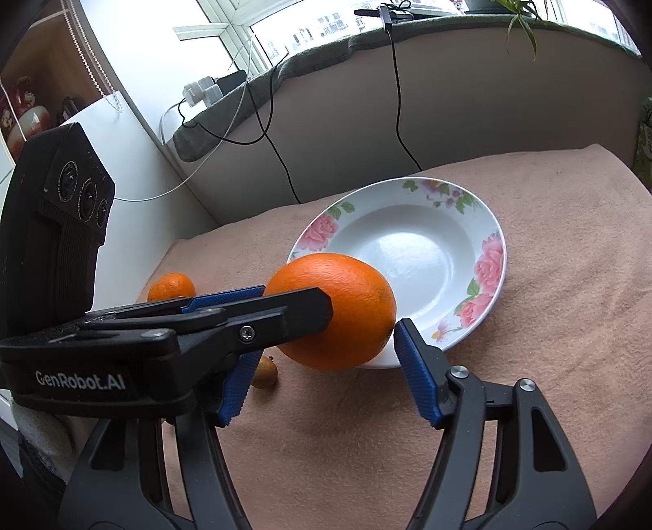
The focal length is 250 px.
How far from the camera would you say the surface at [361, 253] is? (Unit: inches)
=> 9.1 in.
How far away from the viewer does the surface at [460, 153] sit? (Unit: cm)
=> 37.5 cm.
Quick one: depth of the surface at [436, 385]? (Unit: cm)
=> 6.9 cm.
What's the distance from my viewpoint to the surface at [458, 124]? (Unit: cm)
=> 33.9 cm.
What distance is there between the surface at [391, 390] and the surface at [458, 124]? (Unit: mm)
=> 409 mm.
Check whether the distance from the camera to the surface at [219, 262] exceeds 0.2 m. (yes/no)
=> Yes.
